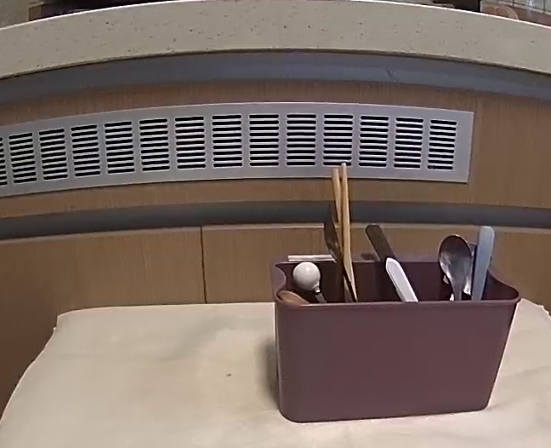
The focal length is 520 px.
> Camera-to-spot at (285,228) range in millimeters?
I'd say 561 mm.
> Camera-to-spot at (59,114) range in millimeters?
I'd say 512 mm.
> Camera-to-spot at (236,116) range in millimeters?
I'd say 522 mm.
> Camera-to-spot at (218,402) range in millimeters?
I'd say 403 mm.
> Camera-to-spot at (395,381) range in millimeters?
I'd say 370 mm.
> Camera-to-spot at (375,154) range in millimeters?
I'd say 538 mm.
